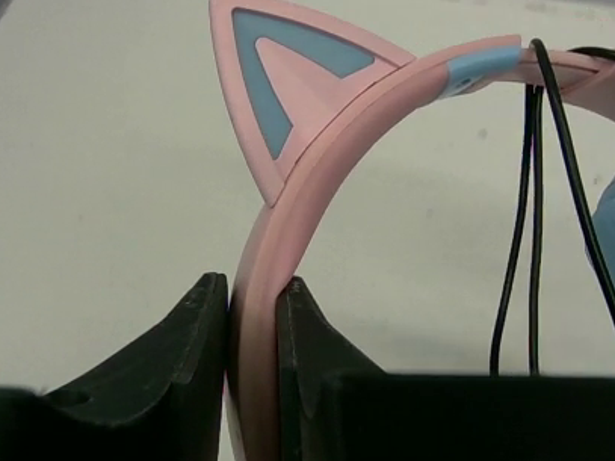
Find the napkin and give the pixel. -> Not found.
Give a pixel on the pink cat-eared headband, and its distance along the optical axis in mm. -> x=316, y=141, 137mm
